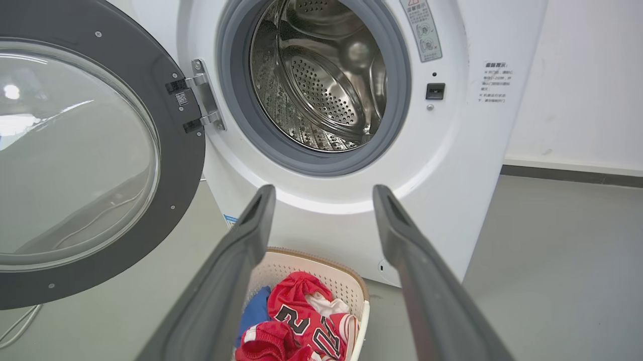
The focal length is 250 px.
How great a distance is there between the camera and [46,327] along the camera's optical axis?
24.91 inches

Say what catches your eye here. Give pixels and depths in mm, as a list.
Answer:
- steel drum (321, 80): 782 mm
- white wall (577, 75): 689 mm
- door (171, 126): 444 mm

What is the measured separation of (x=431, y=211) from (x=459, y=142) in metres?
0.14

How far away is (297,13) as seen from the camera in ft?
2.30

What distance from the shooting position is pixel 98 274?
422 millimetres

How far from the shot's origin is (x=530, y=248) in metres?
0.65

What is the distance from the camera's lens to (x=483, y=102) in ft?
1.00

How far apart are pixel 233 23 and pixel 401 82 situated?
283 mm

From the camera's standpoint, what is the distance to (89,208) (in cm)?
39.5

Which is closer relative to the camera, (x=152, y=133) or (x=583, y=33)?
(x=152, y=133)

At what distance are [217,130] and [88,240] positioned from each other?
30.1 cm

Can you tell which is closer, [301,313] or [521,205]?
[301,313]

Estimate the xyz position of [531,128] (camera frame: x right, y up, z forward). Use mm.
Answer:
(710, 167, 804)

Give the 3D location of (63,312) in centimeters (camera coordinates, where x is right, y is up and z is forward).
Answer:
(-73.2, -38.6, 66.9)

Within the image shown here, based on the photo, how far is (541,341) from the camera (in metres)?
0.47

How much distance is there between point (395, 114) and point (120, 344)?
80.6 centimetres

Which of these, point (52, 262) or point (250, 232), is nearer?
point (250, 232)

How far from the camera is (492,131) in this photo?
0.32 metres
